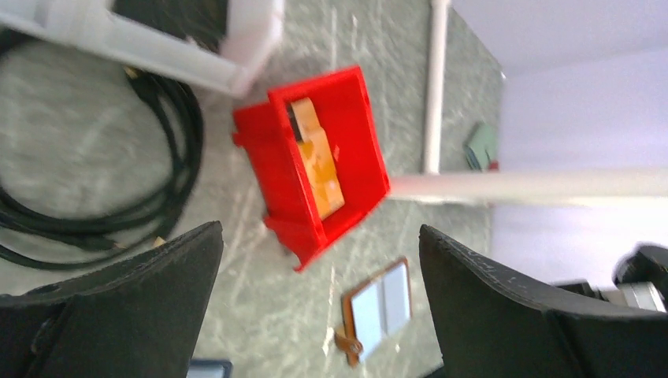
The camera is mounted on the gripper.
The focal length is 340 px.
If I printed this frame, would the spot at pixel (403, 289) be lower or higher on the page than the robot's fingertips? Lower
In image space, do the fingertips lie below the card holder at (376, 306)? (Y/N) N
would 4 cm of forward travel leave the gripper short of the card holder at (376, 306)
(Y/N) Y
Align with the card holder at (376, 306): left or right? Right
